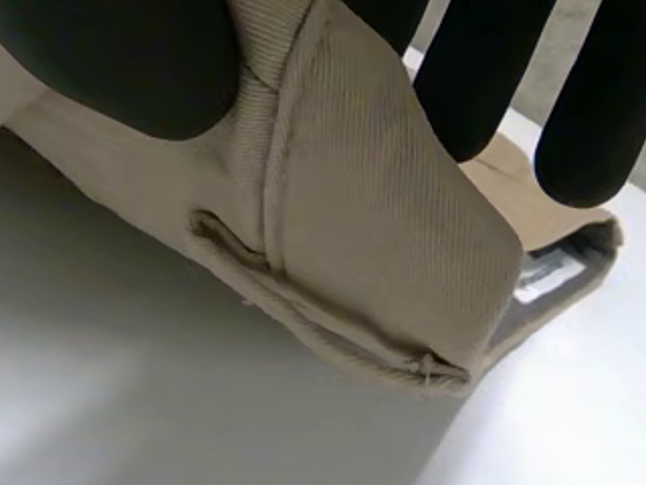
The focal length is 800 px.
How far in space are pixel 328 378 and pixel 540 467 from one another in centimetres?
7.5

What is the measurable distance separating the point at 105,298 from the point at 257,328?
48 mm

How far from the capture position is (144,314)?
24.1cm

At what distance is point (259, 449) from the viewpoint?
21.7 centimetres

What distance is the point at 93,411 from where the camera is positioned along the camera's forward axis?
8.01 inches

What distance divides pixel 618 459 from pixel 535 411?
0.033 m

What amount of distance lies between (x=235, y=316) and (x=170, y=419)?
0.172 feet

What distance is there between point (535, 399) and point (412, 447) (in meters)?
0.071

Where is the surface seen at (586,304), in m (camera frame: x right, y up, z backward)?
(0.124, -0.029, -0.376)

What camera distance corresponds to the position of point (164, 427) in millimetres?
209

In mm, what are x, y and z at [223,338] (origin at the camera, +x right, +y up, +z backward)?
(-30, -29, -247)

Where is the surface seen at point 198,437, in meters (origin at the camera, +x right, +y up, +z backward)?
(-0.032, -0.050, -0.211)

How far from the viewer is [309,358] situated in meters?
0.255

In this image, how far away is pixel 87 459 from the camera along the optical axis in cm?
19.1

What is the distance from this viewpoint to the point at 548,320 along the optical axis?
1.122 feet

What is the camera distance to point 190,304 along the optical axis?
0.254 m

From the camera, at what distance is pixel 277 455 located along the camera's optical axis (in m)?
0.217
